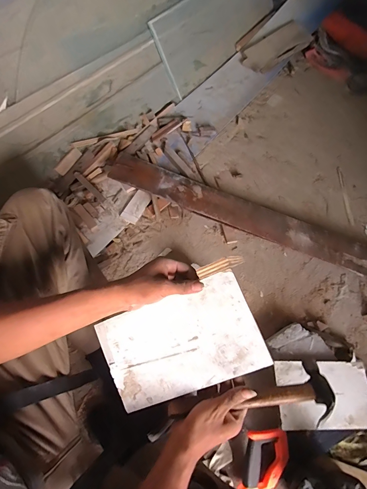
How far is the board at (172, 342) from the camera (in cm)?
43.4
